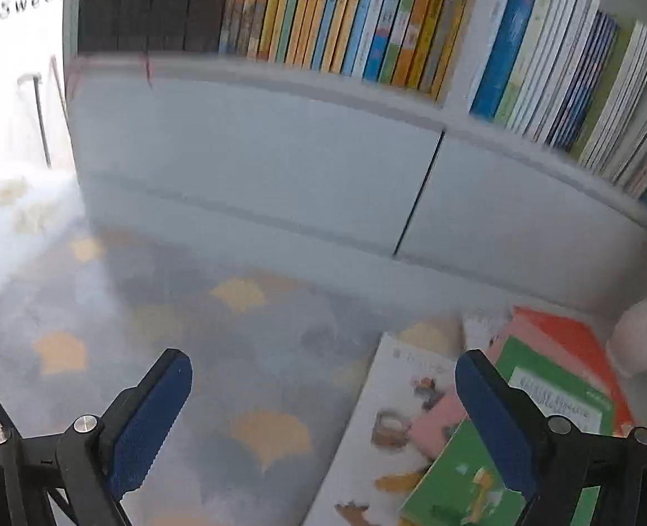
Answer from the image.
Input: Judging by depth only, is the point at x=171, y=72 nearer to the viewer than the point at x=321, y=522?
Output: no
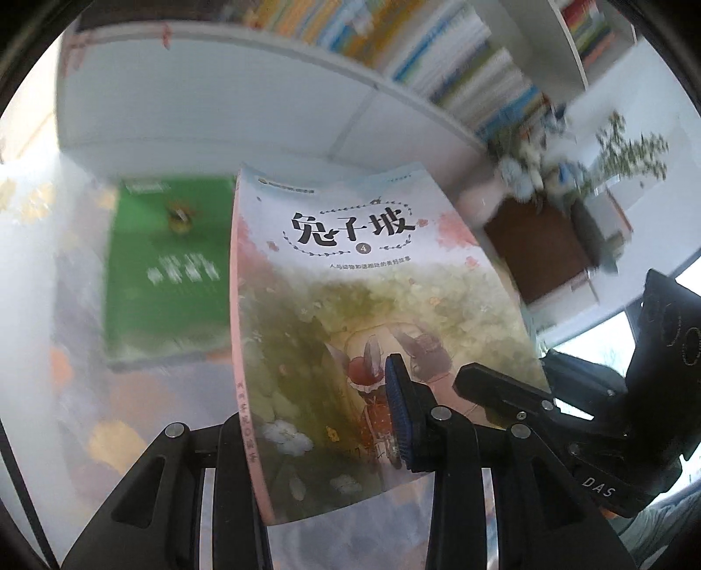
Input: Judging by depth only, is the point at x=141, y=148 nearer to the viewer than the point at x=124, y=318?
Output: no
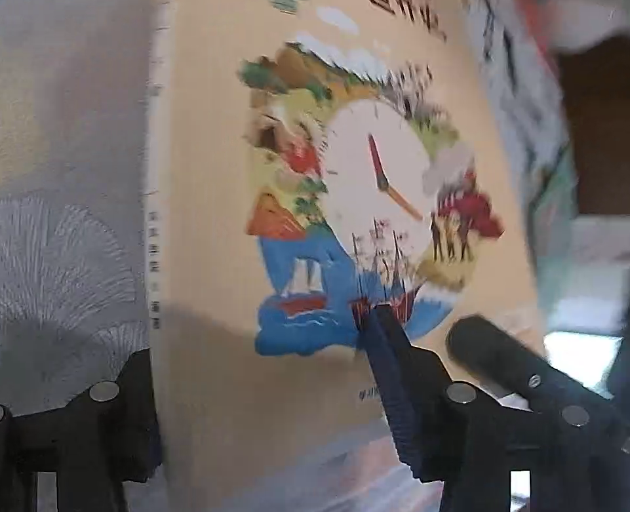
Input: Judging by depth only, is the point at x=197, y=210 nearer to the viewer than the point at x=347, y=272?
Output: yes
